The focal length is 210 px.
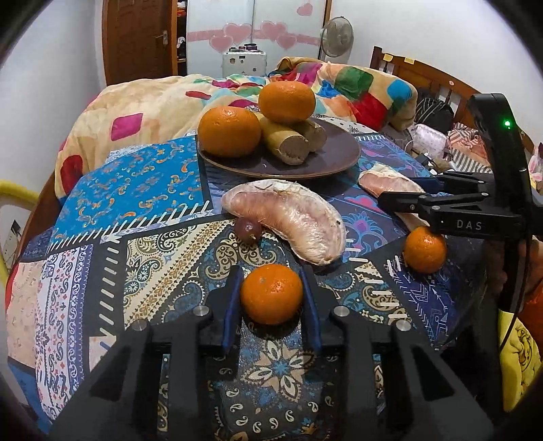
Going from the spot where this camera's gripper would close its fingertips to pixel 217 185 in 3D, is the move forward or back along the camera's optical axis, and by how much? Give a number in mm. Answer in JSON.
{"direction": "forward", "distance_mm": 64}

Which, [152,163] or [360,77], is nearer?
[152,163]

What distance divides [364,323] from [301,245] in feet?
0.241

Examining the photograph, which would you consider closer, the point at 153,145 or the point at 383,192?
the point at 383,192

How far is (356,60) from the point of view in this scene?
1369 mm

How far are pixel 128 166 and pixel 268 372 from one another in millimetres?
270

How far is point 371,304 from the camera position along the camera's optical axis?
0.373 ft

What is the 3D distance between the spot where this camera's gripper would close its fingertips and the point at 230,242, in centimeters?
3.9

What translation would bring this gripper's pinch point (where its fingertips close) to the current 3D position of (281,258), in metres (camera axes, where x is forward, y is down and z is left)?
(0.010, -0.008, -0.006)

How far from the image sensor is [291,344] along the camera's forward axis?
0.099 m

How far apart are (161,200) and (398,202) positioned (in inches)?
8.52

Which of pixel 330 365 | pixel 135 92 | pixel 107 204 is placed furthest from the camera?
pixel 135 92

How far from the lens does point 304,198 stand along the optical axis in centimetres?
15.3

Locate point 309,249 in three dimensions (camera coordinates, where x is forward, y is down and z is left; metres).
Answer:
(0.132, 0.020, -0.024)

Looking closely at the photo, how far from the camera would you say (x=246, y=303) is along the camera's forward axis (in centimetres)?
9.6

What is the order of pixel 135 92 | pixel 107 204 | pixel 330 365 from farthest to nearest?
1. pixel 135 92
2. pixel 107 204
3. pixel 330 365

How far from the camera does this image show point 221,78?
867 mm

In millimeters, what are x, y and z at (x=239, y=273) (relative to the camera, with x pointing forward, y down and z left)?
(110, 30, 18)

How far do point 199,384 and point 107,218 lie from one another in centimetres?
18.7

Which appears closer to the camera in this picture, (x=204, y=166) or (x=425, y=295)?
(x=425, y=295)

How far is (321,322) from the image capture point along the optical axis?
7.2 centimetres

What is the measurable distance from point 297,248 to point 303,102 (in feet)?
0.493

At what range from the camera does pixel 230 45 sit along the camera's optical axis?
1.403 m

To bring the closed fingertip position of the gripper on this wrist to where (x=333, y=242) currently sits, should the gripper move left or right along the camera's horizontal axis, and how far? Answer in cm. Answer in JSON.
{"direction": "right", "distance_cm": 4.0}

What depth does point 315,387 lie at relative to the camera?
0.259 feet

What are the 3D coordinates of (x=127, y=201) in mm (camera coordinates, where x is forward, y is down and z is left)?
(174, -18, 146)

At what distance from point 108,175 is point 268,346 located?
26.7cm
